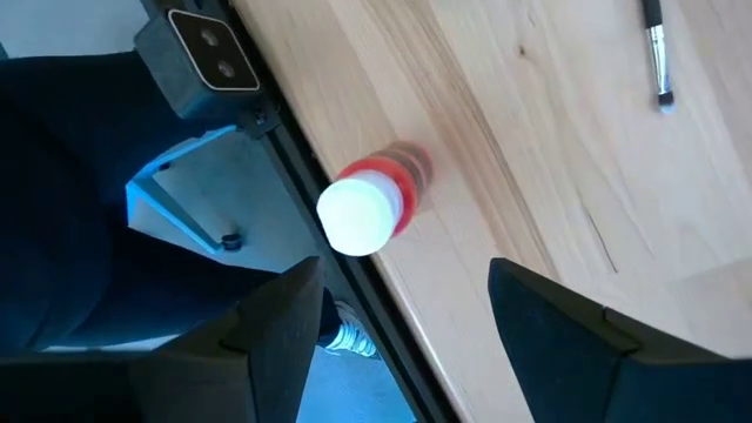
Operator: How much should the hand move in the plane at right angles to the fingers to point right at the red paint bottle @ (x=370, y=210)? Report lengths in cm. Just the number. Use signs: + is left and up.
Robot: (+1.2, +1.1)
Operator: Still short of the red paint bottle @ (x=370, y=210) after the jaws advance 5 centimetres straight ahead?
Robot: no
